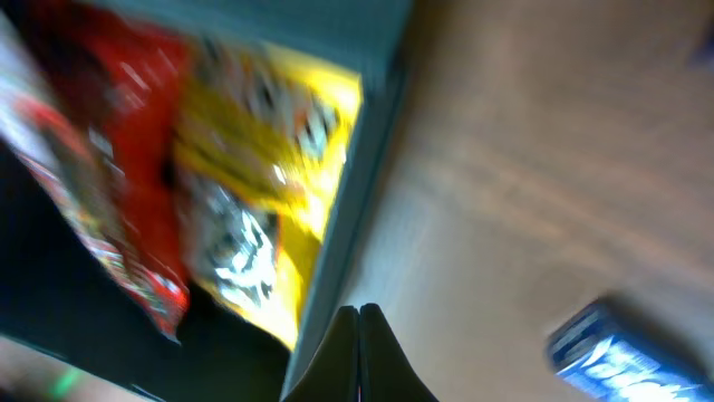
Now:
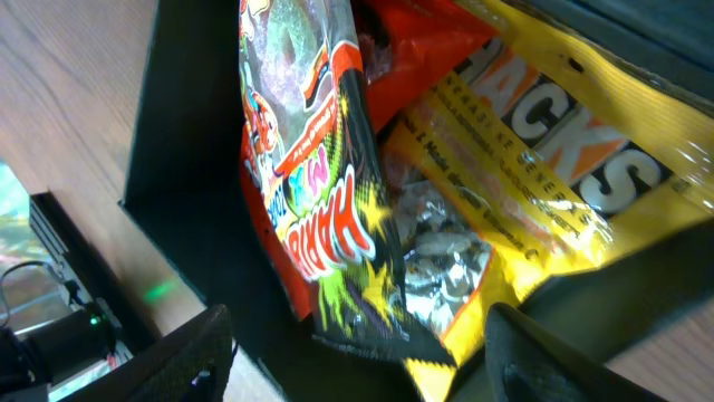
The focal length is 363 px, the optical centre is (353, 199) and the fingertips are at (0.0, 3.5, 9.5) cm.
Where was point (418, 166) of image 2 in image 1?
[195, 167]
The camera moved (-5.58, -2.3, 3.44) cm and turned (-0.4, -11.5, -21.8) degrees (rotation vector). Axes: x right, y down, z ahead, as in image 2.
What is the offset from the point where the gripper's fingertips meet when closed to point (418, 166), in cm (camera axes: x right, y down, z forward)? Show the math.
Match in image 1: (195, 167)
Lens distortion: small
Without the rotation = (195, 167) rotated by (0.4, 11.5, 21.8) degrees = (296, 126)
Parallax in x = 296 - 418 = -122 px
Pixels from centre = 296 - 353 = -57 px
Depth = (focal length · move right - pixels from centre · move ahead) / parallax = (363 · (-5.58) - (-57) · 3.44) / (-122) = (-2025.54 - (-196.08)) / (-122) = -1829.46 / (-122) = 15.0 cm
Right of the camera = (x - centre x) · depth / focal length = (418 - 353) · 15.0 / 363 = 2.7 cm
Down from the camera = (y - centre y) · depth / focal length = (166 - 199) · 15.0 / 363 = -1.4 cm
From the fingertips = (right, down, depth) - fingertips = (2.7, -1.4, 15.0) - (0.0, 3.5, 9.5) = (2.7, -4.9, 5.5) cm
Would closing now pinch that exact spot? no
